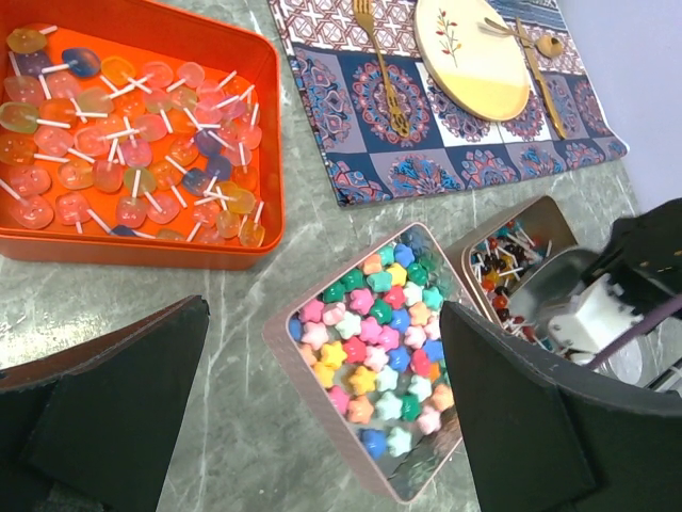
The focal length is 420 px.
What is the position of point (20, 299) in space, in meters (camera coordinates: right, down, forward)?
(-0.204, 0.026, 0.264)

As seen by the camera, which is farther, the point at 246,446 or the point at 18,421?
the point at 246,446

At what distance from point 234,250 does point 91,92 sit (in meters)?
0.165

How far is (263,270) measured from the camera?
1.147ft

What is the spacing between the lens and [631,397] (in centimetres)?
6.9

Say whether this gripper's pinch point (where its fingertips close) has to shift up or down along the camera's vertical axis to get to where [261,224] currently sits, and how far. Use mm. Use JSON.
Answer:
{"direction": "up", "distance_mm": 47}

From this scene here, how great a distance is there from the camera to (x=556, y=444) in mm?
70

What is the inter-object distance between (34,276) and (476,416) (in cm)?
28.8

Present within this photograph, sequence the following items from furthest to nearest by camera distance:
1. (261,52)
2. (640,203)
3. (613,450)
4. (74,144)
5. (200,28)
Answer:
(640,203)
(261,52)
(200,28)
(74,144)
(613,450)

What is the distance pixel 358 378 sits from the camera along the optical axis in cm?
34.9

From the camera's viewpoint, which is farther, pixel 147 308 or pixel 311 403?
pixel 311 403

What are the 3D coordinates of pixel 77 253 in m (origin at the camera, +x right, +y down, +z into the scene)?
(-0.166, -0.003, 0.262)

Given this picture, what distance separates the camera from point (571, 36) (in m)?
0.757

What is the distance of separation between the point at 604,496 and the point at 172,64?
39.4 cm

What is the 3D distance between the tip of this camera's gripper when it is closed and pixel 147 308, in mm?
201

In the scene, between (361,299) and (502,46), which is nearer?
(361,299)

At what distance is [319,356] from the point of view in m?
0.339

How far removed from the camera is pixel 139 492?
0.101m

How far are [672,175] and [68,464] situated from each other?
905 millimetres

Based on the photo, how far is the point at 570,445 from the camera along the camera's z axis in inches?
2.58

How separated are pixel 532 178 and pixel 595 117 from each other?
0.872 ft

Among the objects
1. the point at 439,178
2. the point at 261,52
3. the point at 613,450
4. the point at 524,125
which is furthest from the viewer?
the point at 524,125

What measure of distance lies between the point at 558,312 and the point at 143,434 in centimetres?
37.5

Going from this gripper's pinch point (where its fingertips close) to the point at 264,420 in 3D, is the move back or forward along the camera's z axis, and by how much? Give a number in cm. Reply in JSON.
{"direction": "forward", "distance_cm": 17.1}

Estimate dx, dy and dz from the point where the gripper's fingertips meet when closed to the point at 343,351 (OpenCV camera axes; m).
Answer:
(0.009, 0.060, 0.199)

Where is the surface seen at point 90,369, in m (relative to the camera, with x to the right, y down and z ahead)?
(-0.049, 0.022, 0.081)

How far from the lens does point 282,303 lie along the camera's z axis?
1.151 feet
